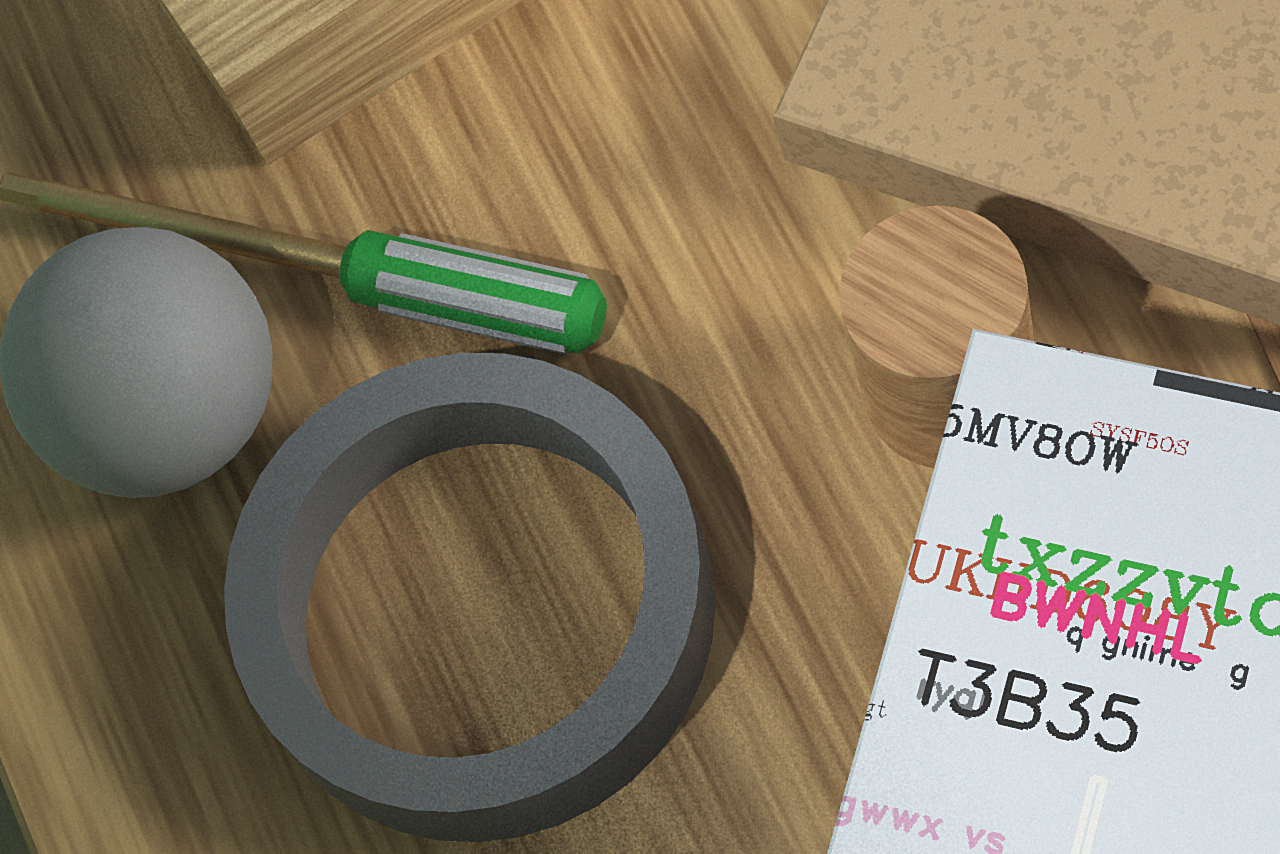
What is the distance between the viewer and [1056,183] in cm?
69.1

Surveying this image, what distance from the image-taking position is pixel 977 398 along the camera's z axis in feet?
2.062

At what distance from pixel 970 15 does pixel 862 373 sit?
8.7 centimetres

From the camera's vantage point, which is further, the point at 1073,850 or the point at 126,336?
the point at 126,336

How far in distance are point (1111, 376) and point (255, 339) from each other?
181mm

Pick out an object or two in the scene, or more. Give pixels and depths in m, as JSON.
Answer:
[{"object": "ball", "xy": [136, 362], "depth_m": 0.677}]

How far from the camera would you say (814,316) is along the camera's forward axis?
71.6cm

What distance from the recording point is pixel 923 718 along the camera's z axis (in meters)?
0.608

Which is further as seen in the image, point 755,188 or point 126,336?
point 755,188

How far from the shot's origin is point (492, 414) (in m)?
0.700

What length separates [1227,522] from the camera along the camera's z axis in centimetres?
61.2

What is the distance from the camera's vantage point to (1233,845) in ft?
1.938

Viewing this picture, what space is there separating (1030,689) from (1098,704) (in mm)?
12

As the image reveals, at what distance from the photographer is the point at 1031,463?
62.2cm

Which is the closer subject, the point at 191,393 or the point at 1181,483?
the point at 1181,483

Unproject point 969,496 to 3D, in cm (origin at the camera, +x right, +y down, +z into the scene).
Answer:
(6.1, 1.3, 62.2)

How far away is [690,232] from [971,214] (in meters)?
0.084

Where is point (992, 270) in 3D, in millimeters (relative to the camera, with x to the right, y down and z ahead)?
(69, -31, 659)
